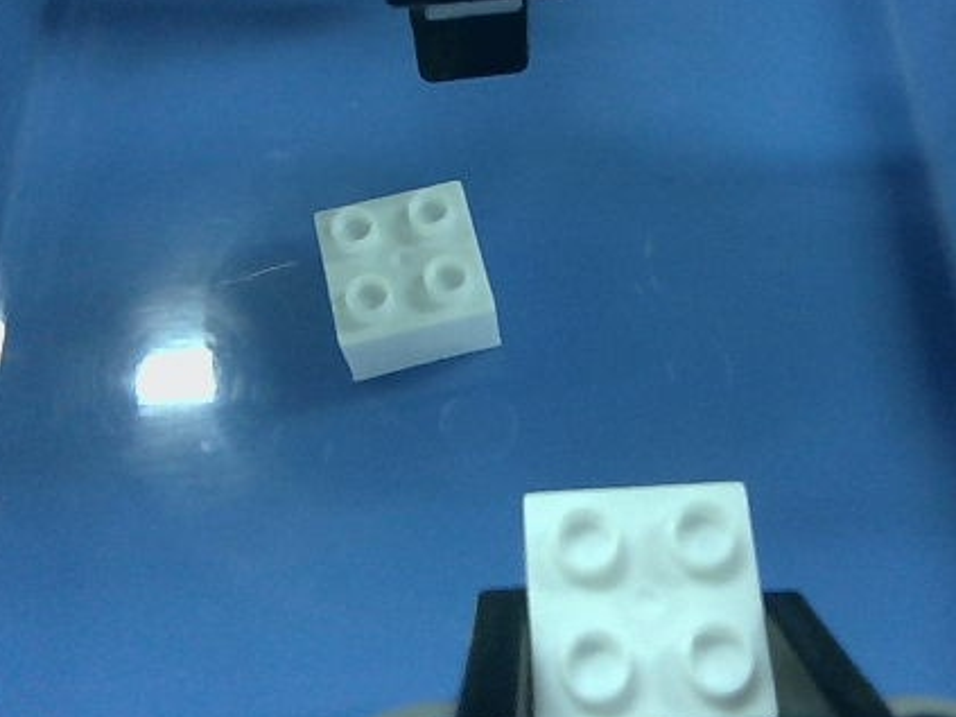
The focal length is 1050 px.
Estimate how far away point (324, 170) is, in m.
0.250
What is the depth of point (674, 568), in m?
0.141
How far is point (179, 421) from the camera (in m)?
0.222
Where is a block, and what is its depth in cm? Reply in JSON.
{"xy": [645, 602], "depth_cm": 13.9}
